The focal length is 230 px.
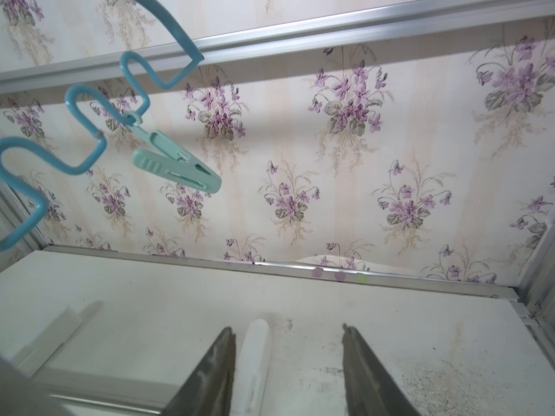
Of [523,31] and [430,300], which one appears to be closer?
[523,31]

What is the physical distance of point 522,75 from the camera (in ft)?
0.984

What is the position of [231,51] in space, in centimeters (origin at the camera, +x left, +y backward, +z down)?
(6.3, -32.4, -20.2)

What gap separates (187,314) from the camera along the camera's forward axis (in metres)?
0.441

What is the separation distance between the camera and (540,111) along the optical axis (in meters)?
0.312

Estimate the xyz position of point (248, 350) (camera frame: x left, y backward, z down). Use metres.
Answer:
(0.041, -0.340, 0.193)

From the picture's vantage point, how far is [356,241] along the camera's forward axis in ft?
1.636

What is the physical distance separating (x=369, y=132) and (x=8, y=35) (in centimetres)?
67.1

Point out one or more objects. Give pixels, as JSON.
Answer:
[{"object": "teal clip", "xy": [173, 170]}]

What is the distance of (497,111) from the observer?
12.85 inches

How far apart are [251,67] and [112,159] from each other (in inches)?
14.64

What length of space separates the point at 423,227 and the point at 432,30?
0.305 m

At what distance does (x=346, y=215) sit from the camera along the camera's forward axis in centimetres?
47.8

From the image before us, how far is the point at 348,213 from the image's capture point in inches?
18.66

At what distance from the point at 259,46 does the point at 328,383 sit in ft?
1.429

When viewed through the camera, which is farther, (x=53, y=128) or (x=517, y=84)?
(x=53, y=128)

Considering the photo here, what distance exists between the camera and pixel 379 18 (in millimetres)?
283
